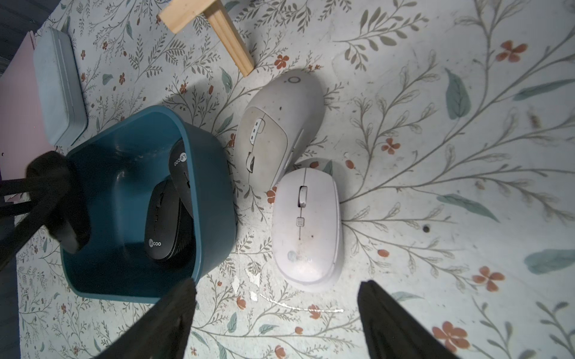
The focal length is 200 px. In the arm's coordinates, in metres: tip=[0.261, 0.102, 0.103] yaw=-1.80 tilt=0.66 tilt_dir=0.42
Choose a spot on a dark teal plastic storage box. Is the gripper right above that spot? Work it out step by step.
Dark teal plastic storage box: at (120, 161)
Where the gripper would land: (316, 251)
Offset right in the picture: about -0.280 m
Offset up in the picture: about 0.076 m
Picture right, in the arm's axes = (cos(yaw), sin(yaw)) = (cos(-1.80), sin(-1.80)) = (-0.227, -0.974)
Picture up, in the arm's axes = (-sin(yaw), cos(yaw)) = (0.974, -0.227)
Move = offset right * picture right + offset up * picture up = -0.280 * (-0.227, -0.974) + 0.076 * (0.974, -0.227) = (0.138, 0.255) m
Target = tip + move = (0.261, 0.102) + (0.138, 0.255) = (0.399, 0.357) m
Distance to move = sqrt(0.138^2 + 0.255^2) = 0.290 m
Lined up (within 0.02 m)? 0.290 >= 0.02, so no
